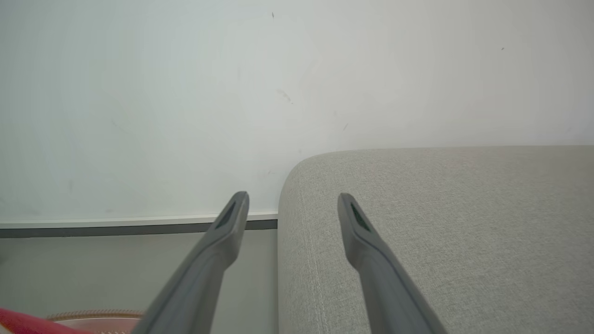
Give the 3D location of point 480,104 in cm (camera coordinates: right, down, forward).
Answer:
(49.7, -21.8, 59.3)

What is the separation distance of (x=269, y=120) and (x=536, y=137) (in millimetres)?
809

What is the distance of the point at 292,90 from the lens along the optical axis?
0.547 meters

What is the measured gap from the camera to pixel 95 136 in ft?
1.866

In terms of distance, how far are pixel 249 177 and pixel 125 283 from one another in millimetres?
443

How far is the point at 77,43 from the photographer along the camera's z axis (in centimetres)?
46.0

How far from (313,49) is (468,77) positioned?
40.2cm

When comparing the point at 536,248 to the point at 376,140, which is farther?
the point at 376,140

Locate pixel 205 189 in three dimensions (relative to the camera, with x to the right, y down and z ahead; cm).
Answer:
(-27.6, 1.4, 67.7)

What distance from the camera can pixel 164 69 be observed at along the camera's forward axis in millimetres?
503

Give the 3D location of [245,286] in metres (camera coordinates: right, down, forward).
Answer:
(-0.138, 0.272, 0.597)

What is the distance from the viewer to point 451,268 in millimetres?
214

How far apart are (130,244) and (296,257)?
68.7 cm

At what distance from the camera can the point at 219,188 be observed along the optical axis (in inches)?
26.78

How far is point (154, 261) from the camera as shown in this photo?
656mm

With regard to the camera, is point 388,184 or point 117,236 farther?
point 117,236

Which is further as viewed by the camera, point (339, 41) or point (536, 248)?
point (339, 41)

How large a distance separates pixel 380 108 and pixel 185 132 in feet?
1.679

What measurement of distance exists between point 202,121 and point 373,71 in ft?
1.445

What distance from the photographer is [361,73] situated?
536 millimetres

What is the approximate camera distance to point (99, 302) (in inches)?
21.44

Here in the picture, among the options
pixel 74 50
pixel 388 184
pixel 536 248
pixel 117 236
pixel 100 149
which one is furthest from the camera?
pixel 117 236

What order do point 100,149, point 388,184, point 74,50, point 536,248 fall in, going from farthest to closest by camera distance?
point 100,149
point 74,50
point 388,184
point 536,248
